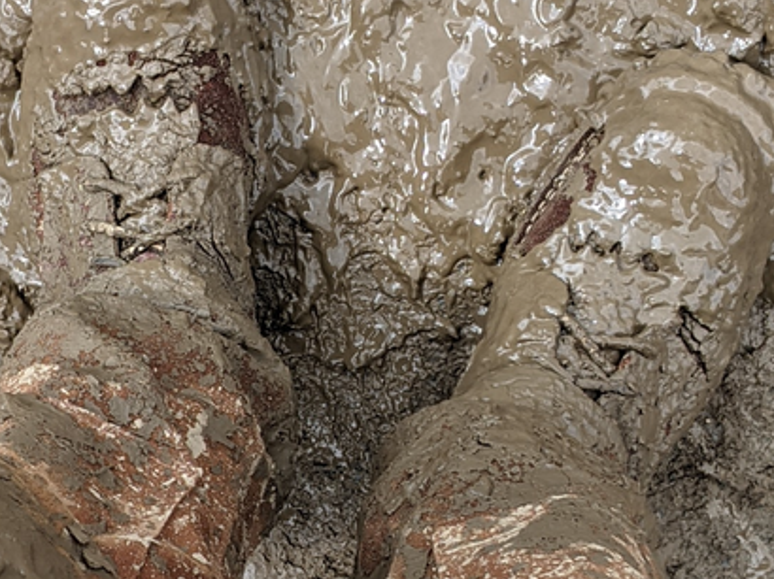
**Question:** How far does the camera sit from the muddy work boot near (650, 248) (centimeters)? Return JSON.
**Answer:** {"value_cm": 56.8}

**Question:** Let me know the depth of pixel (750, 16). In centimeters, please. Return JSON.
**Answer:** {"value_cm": 58.0}

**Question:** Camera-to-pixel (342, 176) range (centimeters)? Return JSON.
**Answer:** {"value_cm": 61.8}

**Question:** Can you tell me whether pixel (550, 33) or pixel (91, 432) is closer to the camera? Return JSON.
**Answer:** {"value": "pixel (91, 432)"}

